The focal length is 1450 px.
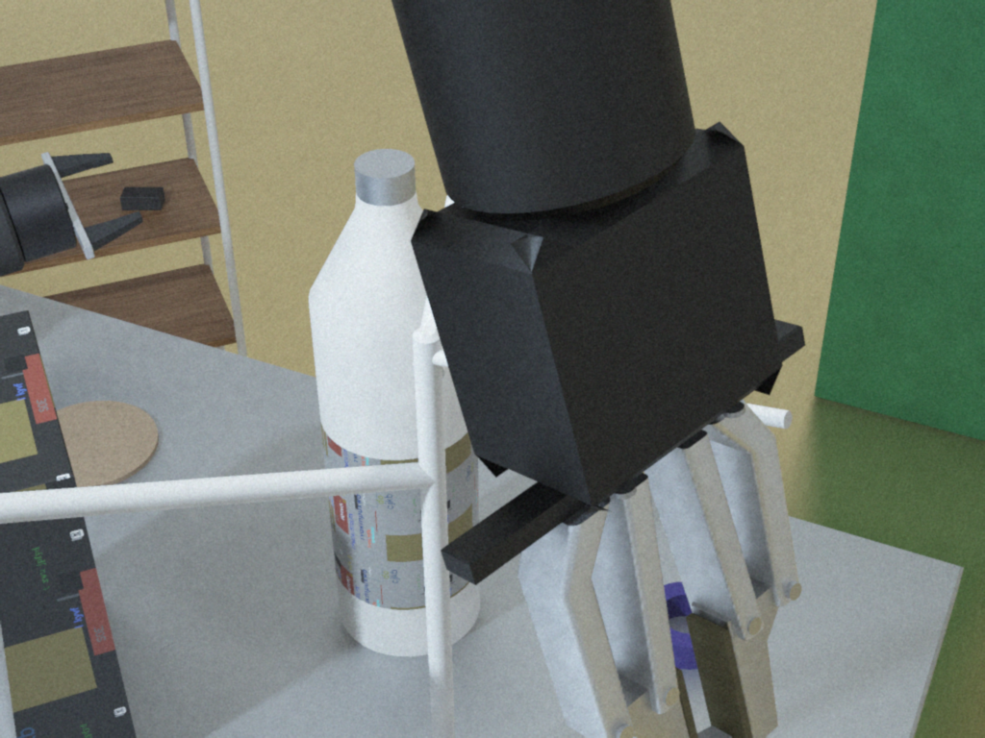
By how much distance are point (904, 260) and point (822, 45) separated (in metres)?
1.582

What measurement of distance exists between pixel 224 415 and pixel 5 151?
2.541m

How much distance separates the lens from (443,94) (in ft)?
0.865

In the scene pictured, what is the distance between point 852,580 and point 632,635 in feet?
2.069

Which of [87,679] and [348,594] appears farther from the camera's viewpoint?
[348,594]

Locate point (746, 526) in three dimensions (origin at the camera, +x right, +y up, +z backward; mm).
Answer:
(61, -38, -348)

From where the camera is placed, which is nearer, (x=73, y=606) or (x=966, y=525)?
(x=73, y=606)

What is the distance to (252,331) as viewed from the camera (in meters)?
2.780

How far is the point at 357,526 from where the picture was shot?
819 mm

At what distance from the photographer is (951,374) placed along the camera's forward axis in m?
2.453

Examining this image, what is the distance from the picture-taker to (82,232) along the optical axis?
41.40 inches

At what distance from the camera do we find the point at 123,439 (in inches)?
40.65

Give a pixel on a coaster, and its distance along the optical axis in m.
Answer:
(107, 441), 1.031 m

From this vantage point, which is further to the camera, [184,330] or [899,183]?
[899,183]

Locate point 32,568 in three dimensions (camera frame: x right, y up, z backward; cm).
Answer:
(-22.0, -9.6, -69.6)

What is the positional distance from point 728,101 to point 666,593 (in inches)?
110.58

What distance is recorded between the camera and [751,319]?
30.5 cm

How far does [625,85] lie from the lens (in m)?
0.258
